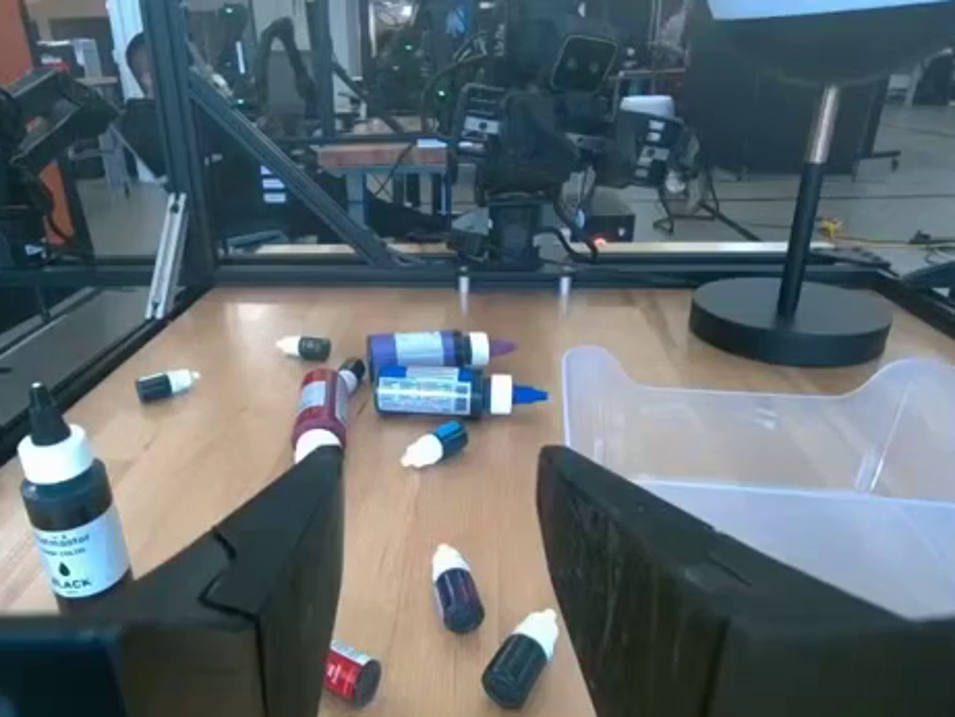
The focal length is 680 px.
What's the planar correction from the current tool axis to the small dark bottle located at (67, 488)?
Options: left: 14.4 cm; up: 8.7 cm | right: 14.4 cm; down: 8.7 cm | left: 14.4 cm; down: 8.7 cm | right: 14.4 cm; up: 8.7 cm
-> left: 14.4 cm; down: 8.7 cm
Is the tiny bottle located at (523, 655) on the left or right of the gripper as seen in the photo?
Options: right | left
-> right
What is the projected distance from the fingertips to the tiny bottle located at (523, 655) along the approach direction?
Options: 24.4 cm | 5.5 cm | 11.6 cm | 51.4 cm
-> 11.6 cm
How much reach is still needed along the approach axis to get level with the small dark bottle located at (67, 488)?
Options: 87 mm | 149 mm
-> 149 mm
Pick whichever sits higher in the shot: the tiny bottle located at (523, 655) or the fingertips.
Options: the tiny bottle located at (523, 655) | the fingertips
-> the fingertips
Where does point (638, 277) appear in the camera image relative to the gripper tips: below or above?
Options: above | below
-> above
